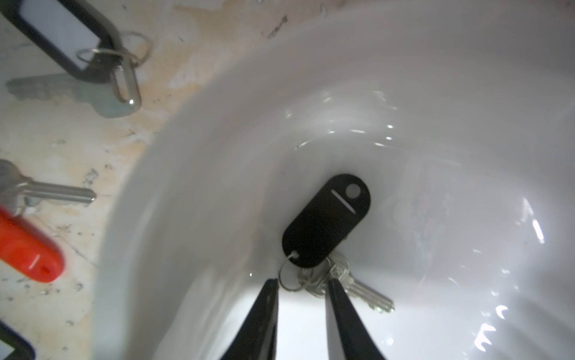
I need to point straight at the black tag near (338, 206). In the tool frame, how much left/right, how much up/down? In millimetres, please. right by 21 millimetres, up by 34 millimetres
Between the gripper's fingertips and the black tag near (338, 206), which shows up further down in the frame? the gripper's fingertips
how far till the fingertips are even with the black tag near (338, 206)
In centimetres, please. 1.7 centimetres
